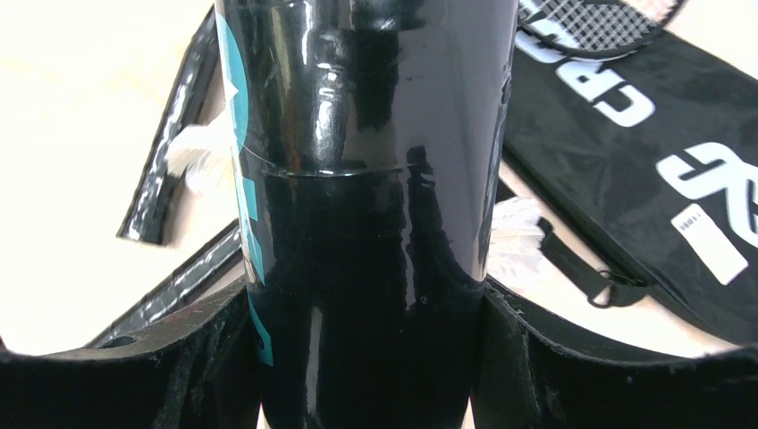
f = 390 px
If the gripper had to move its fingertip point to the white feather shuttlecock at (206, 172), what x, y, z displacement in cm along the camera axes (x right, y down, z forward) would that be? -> (-12.4, -5.4, 13.7)
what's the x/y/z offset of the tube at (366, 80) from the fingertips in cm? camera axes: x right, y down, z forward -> (0.2, -4.3, -8.5)
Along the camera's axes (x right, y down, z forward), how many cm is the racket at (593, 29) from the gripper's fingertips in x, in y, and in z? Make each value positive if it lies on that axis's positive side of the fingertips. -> (19.0, -18.4, 18.4)
